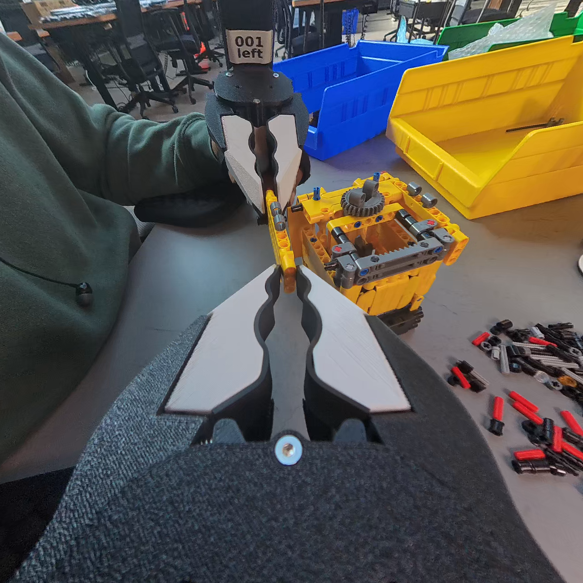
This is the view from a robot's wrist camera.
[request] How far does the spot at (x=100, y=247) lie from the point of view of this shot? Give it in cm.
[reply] 27.0 centimetres.
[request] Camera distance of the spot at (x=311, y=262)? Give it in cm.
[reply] 19.4 centimetres, roughly.
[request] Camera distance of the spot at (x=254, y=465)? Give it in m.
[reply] The depth is 0.049 metres.
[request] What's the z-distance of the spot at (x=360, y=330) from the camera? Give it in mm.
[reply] It's 88 millimetres away.
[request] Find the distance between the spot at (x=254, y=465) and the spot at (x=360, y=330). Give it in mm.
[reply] Looks like 55 millimetres.
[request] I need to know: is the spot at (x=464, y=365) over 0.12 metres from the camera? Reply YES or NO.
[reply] YES
